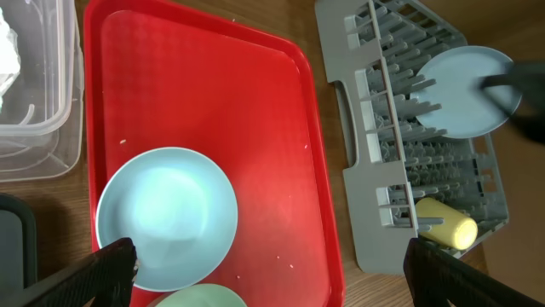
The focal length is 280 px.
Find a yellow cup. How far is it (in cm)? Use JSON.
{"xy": [455, 234], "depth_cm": 44.5}
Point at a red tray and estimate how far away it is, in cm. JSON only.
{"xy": [199, 85], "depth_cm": 32.3}
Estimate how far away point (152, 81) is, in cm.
29.0
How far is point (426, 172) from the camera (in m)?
0.60
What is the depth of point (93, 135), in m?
0.24
